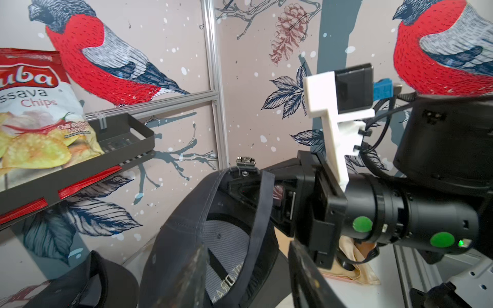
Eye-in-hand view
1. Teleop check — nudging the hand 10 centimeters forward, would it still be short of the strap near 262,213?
No.
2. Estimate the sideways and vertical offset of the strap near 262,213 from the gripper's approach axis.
Right by 1.5 centimeters and down by 2.5 centimeters.
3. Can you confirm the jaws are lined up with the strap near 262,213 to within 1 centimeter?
No.
